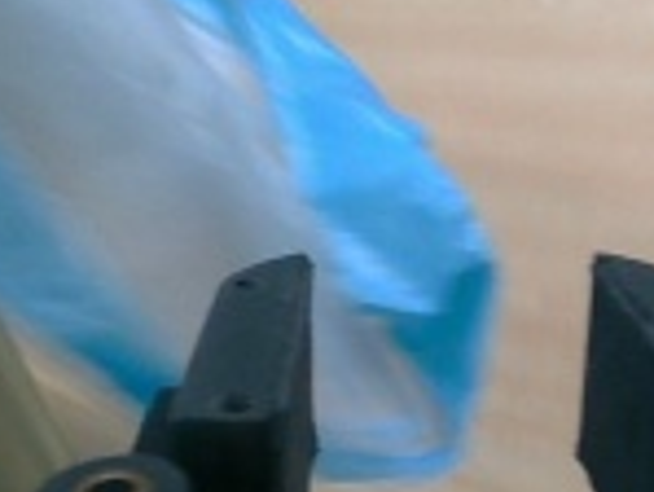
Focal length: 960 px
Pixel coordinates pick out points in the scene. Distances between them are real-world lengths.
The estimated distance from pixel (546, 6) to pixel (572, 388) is 20.3 cm.
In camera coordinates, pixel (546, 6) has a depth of 40.6 cm.
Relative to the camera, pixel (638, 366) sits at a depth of 8.8 cm.
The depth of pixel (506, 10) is 41.0 cm.
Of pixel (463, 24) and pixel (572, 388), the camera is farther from pixel (463, 24).
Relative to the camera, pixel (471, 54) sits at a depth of 39.2 cm.
